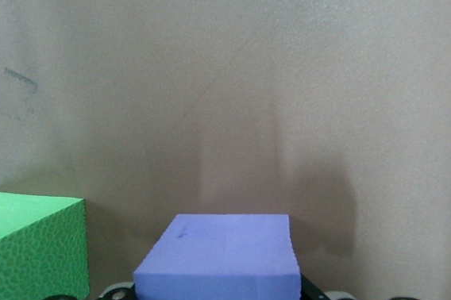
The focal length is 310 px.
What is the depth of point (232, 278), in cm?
11.0
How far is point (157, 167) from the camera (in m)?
0.163
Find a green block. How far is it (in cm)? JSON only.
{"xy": [36, 232], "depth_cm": 13.8}
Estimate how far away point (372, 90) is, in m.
0.146
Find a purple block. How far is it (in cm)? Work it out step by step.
Position in the image: (218, 281)
Endpoints: (135, 281), (300, 281)
Size in the image = 300 − 135 = 165 px
Physical size ≈ 6.0 cm
Distance = focal length × physical size / size in the image = 310 × 6.0 / 165 = 11.3 cm
